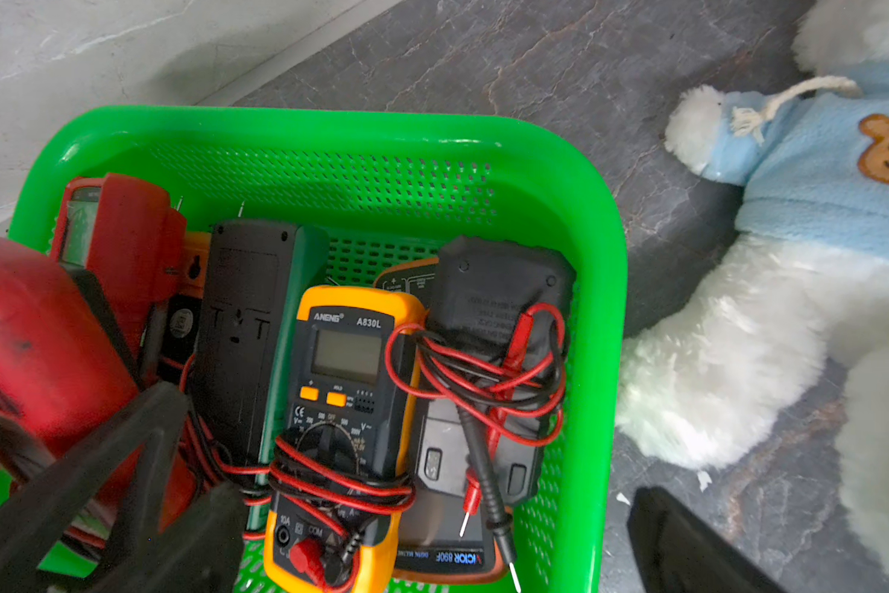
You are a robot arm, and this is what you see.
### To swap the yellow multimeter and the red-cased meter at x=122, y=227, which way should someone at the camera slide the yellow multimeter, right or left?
left

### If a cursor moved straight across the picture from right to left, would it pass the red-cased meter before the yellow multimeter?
no

